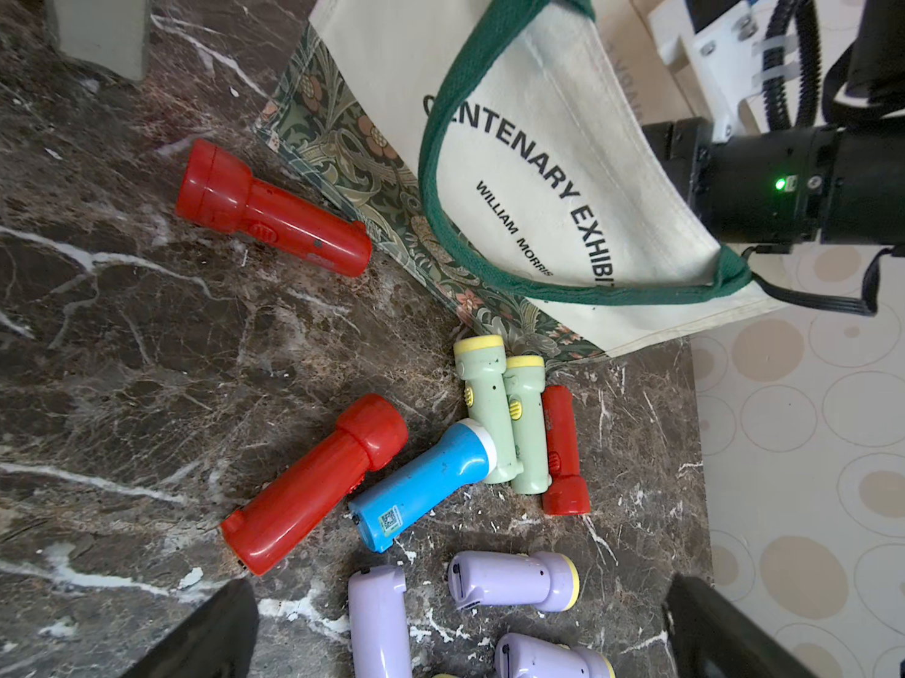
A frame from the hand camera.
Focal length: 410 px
If the gripper closed right now aiming at the marble at pixel (x=115, y=359), on which side of the marble at pixel (x=115, y=359), from the camera's view, would the gripper close, right or left?

right

Suppose a bug flipped the camera feed horizontally. Would the marble at pixel (x=115, y=359) then show up to the left or right of the lilac flashlight at pixel (x=492, y=579)?

right

Along the image's horizontal, which way should someone push the red flashlight at pixel (x=263, y=530) to move it toward the lilac flashlight at pixel (x=492, y=579), left or right?

right

Would the red flashlight at pixel (x=263, y=530) have a smaller row number than the marble at pixel (x=115, y=359) in an image array where row 0 is the top?

no

Pushing the red flashlight at pixel (x=263, y=530) in a straight line until it touches the blue flashlight at pixel (x=459, y=462): which way does the red flashlight at pixel (x=263, y=530) travel in the camera's view, left or right?

right

